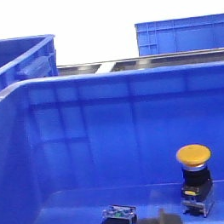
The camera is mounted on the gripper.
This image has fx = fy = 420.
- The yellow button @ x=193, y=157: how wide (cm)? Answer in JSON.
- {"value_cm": 3.8}
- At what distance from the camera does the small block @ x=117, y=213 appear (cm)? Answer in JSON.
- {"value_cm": 46.9}
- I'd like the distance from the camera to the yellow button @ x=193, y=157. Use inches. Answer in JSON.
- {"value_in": 18.3}
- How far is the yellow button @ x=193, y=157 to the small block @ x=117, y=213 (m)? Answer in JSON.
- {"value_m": 0.106}
